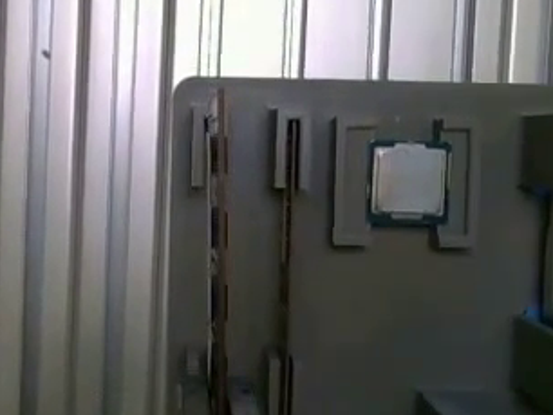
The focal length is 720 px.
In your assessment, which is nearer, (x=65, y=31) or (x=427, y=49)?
(x=65, y=31)

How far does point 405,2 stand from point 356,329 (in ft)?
0.50

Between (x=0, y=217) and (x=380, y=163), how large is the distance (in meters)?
0.17

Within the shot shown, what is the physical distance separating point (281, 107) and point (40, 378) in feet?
0.56

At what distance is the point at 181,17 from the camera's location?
326mm

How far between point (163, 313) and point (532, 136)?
0.18 metres

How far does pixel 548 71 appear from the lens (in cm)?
35.1

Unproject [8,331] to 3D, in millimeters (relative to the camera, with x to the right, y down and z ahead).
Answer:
(-127, 59, 326)

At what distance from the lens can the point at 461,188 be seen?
33.3cm

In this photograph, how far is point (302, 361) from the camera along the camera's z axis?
1.113ft

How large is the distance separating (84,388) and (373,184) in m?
0.16

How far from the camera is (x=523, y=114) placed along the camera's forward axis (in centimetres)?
34.3

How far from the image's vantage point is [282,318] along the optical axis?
13.15 inches

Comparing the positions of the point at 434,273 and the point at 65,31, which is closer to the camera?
the point at 65,31

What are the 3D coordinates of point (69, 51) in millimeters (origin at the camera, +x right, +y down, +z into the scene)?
(-96, -73, 320)

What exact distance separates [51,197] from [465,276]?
0.20 meters

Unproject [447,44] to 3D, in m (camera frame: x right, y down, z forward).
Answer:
(0.078, -0.076, 0.343)

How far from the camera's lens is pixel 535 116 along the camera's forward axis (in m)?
0.33

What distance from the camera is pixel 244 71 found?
13.04 inches

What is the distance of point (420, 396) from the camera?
1.141ft
